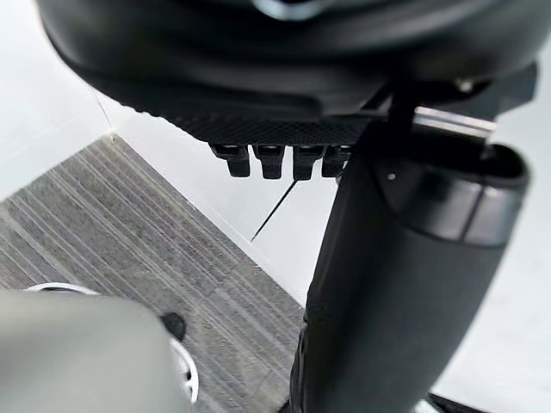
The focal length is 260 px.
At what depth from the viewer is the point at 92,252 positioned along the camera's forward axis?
549mm

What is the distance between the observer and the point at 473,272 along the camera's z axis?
0.120ft

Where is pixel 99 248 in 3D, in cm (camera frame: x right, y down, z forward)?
(-41.1, 6.6, 55.4)

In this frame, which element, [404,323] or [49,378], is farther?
[49,378]

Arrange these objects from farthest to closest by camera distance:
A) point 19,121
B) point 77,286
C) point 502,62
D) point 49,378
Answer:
point 77,286
point 19,121
point 49,378
point 502,62

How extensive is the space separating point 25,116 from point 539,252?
668mm

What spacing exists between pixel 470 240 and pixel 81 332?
16.9 cm

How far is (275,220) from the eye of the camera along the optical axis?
362 millimetres

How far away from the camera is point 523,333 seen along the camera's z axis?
0.198 m

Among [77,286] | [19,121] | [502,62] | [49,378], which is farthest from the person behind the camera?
[77,286]

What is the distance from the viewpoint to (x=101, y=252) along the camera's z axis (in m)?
0.553

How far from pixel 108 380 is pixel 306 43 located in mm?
157

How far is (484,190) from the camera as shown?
0.107 feet

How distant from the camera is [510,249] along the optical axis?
15.7 centimetres

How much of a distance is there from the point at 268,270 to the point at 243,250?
0.080 meters

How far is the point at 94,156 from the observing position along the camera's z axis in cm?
59.7

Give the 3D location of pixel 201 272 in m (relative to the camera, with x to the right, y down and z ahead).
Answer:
(-0.199, 0.126, 0.589)

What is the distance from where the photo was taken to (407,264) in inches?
1.49

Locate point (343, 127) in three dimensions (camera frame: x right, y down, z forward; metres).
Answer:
(0.014, -0.023, 0.065)

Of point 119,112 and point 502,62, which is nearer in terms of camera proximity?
point 502,62

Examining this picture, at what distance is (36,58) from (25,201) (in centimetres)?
33.7

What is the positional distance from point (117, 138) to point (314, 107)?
28.55 inches
